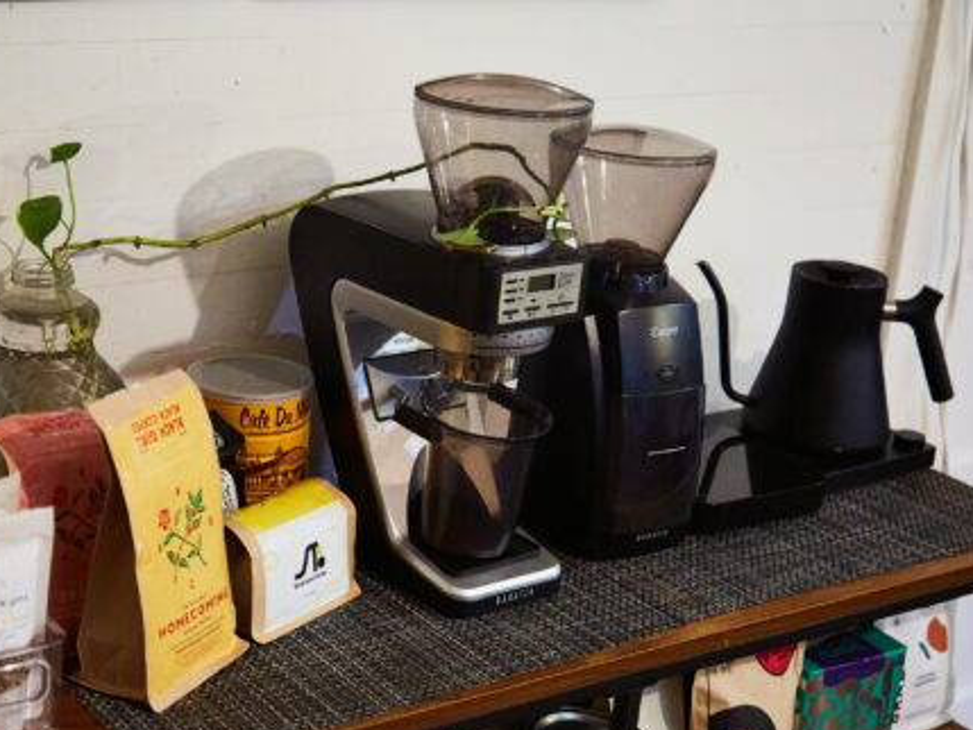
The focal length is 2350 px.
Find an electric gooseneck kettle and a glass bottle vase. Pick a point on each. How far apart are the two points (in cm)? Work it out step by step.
Electric gooseneck kettle: at (833, 361), depth ≈ 206.8 cm
Glass bottle vase: at (32, 357), depth ≈ 175.8 cm
Gap across the image ≈ 65.4 cm
Depth gap = 206.8 − 175.8 = 31.0 cm
Distance = √(gap across the image² + depth gap²) = √(65.4² + 31.0²) = 72.4 cm
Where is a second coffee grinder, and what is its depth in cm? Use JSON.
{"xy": [622, 357], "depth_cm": 183.7}
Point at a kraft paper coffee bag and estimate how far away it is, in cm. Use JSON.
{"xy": [159, 552], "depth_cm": 162.2}
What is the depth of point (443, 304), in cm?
169.3
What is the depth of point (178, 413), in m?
1.633
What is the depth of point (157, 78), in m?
1.829
